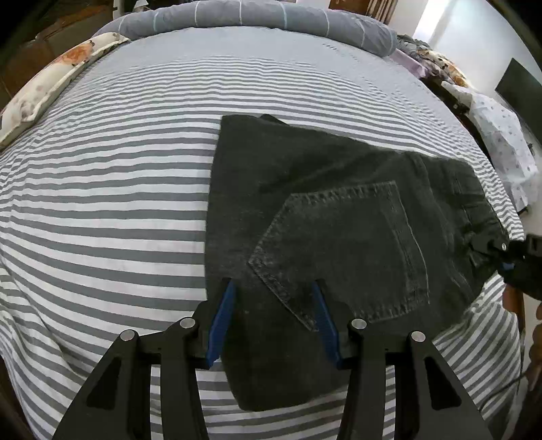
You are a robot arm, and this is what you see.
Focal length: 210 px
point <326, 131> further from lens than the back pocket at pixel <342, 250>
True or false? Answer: true
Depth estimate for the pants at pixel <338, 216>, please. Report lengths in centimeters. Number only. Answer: 14.9
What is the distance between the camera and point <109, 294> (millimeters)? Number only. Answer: 119
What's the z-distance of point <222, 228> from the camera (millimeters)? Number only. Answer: 140
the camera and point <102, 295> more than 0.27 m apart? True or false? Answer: false
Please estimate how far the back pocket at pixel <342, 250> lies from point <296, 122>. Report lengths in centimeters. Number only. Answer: 17.2
